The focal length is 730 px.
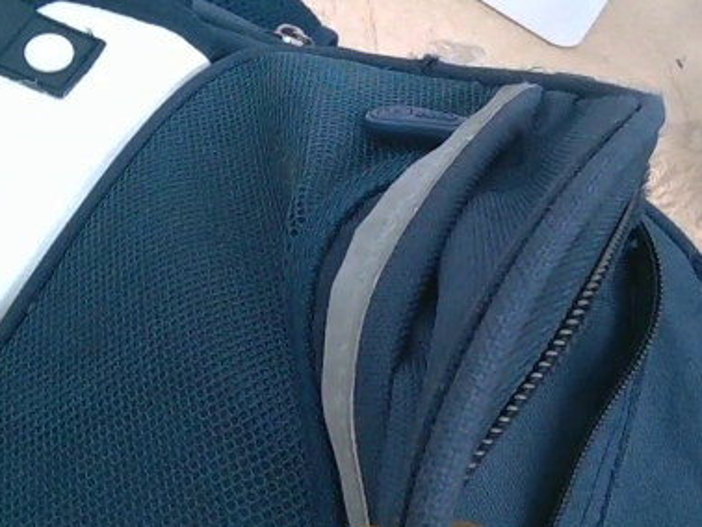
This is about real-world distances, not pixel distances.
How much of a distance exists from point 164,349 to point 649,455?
13.2cm

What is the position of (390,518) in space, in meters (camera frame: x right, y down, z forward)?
(0.004, 0.026, 0.073)

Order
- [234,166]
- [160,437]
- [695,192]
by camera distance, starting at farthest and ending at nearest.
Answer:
1. [695,192]
2. [234,166]
3. [160,437]

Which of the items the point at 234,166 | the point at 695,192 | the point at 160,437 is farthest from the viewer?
the point at 695,192

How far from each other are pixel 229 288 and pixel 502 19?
1.135ft

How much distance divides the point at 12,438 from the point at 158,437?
33mm

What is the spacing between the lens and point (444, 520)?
0.234 ft

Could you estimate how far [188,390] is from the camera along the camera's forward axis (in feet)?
0.54

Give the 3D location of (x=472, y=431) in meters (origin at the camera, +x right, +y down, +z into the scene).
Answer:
(0.013, 0.018, 0.075)

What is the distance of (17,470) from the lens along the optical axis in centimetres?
15.9

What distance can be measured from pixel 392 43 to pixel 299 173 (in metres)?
0.26

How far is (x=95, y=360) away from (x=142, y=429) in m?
0.02

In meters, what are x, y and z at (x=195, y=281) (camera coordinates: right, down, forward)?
(-0.037, 0.004, 0.179)

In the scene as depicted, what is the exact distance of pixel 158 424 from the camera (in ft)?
0.53

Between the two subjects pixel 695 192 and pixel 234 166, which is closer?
pixel 234 166

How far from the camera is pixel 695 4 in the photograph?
52.2 centimetres

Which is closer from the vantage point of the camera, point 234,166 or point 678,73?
point 234,166

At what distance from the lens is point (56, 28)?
246 millimetres

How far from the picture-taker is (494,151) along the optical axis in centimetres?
11.7

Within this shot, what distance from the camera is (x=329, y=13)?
16.58 inches

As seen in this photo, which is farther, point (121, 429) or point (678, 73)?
point (678, 73)

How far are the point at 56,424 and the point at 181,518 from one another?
0.04 metres

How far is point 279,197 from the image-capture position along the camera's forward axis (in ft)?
0.61
